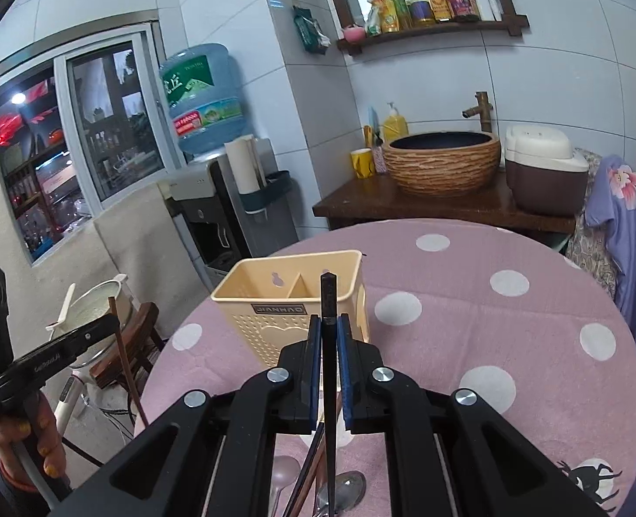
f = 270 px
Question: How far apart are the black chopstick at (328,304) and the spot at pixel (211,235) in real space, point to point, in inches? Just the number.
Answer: 40.2

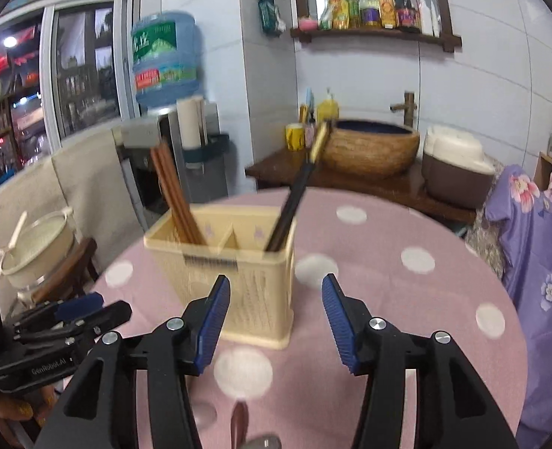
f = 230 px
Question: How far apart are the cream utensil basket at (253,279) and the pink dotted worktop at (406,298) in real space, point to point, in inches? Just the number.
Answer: 9.8

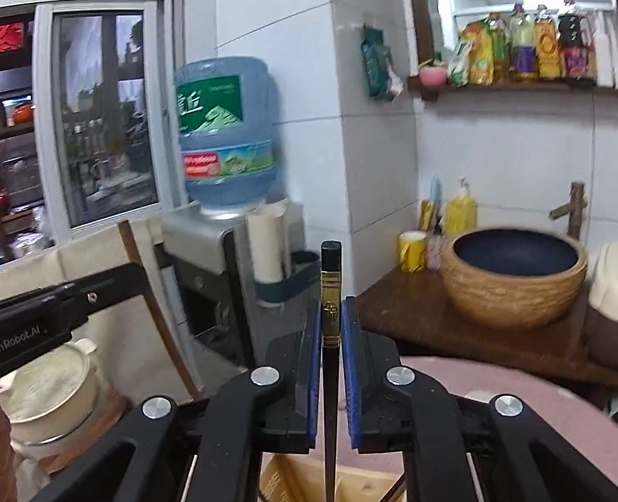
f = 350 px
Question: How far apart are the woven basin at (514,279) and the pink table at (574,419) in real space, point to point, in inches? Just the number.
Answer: 12.3

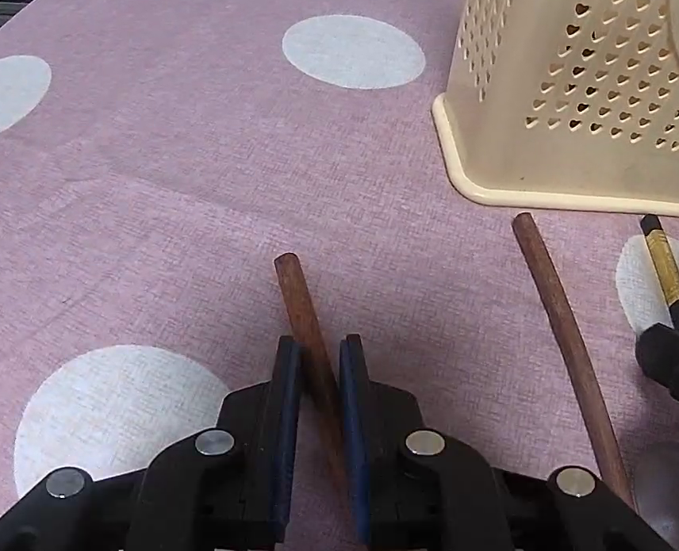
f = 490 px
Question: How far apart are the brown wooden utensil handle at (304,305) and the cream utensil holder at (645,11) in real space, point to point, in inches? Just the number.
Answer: 5.1

